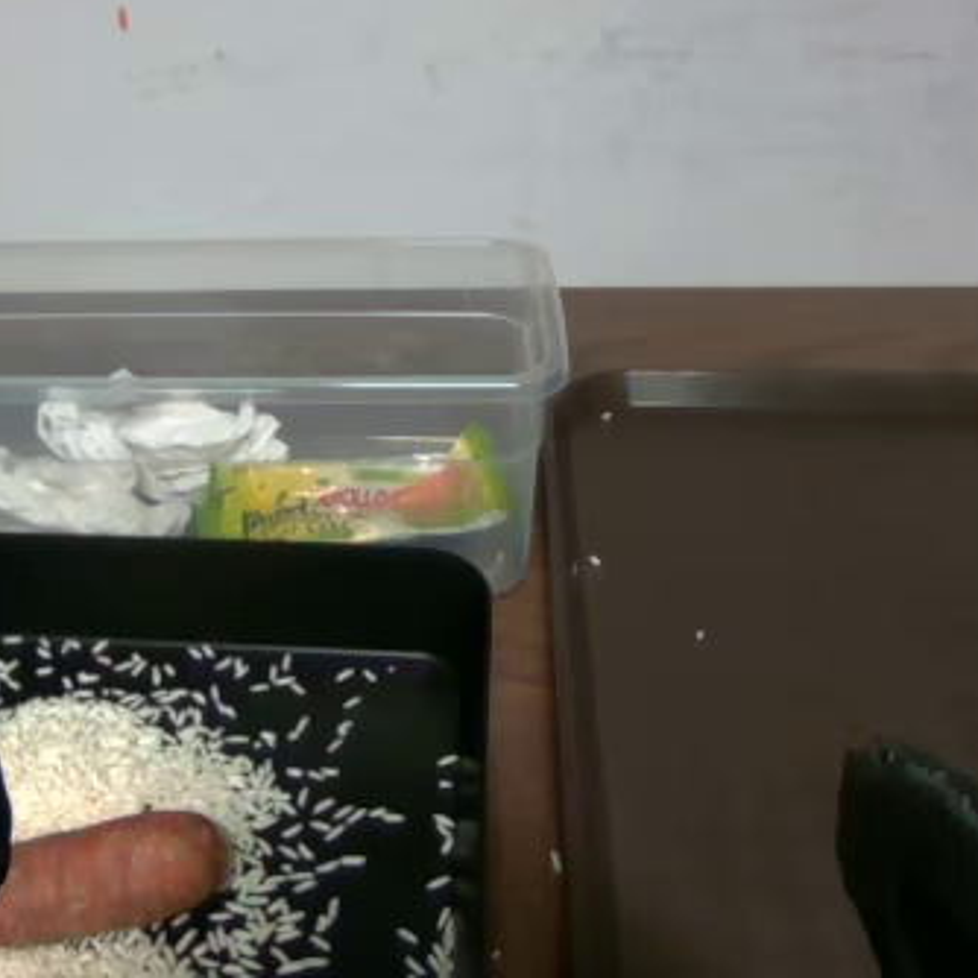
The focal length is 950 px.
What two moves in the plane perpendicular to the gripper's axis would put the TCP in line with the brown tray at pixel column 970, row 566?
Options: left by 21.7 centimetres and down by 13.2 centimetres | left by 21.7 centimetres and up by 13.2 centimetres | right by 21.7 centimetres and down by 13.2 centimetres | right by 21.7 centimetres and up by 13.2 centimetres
right by 21.7 centimetres and down by 13.2 centimetres

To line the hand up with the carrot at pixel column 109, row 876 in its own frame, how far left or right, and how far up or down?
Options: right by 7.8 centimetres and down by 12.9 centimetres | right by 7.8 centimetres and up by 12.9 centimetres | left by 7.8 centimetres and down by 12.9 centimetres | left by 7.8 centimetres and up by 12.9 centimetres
left by 7.8 centimetres and down by 12.9 centimetres

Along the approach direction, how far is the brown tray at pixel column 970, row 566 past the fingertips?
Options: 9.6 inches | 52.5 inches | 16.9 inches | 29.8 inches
9.6 inches

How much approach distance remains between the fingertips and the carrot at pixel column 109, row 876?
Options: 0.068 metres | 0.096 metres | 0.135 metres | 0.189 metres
0.096 metres

